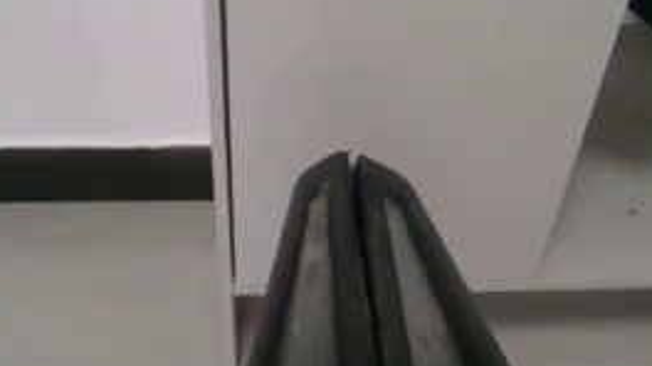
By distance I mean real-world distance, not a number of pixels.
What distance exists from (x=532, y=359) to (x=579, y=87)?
0.274 meters

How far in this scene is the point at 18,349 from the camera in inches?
24.79

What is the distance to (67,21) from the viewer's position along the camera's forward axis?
2.131 ft

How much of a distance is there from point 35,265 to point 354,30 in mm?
413

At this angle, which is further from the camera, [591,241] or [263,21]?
[591,241]

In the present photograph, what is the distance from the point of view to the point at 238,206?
0.487 m

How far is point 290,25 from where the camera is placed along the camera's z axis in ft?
1.351

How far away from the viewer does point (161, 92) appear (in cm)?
69.9

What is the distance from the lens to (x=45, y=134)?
2.337 ft

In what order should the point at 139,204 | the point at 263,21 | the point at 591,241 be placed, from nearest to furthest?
the point at 263,21
the point at 591,241
the point at 139,204

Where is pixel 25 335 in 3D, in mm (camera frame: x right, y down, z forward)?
(-247, 125, 640)

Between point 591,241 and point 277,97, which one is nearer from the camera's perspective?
point 277,97

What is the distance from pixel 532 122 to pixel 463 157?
0.044 metres

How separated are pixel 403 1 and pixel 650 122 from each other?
36.5 cm

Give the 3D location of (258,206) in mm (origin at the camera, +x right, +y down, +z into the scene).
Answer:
(-43, 15, 489)

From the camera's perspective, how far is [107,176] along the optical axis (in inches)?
29.15

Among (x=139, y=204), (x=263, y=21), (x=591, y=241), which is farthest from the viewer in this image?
(x=139, y=204)

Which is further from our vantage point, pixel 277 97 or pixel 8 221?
pixel 8 221

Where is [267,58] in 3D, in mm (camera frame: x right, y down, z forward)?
(-32, -65, 423)

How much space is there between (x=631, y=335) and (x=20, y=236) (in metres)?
0.537

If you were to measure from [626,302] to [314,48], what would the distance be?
1.323 feet

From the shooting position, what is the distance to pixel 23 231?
72.0 cm

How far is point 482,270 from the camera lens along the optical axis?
55.0cm
